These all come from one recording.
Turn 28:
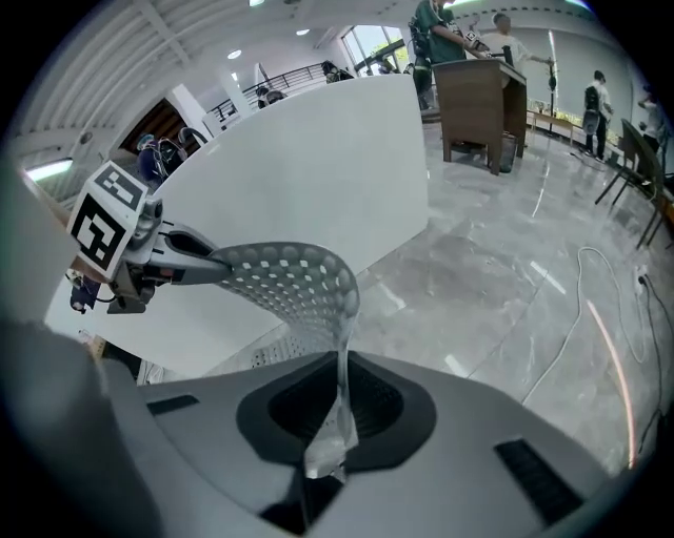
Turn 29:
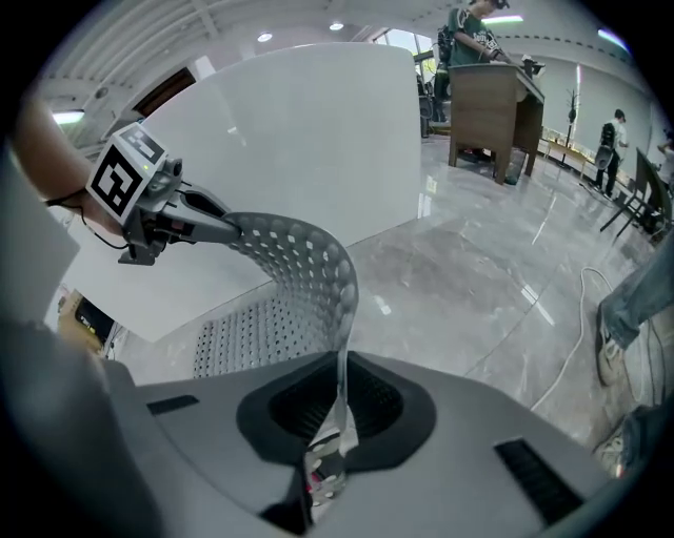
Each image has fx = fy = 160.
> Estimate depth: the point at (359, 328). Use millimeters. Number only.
351
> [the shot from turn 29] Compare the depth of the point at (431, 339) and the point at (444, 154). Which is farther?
point at (444, 154)
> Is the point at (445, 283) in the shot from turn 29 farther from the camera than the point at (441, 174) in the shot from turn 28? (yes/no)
No
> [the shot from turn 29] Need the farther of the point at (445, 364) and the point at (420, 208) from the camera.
point at (420, 208)
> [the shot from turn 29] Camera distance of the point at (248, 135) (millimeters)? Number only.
244
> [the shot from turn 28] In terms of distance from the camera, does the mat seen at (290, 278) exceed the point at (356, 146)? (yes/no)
No
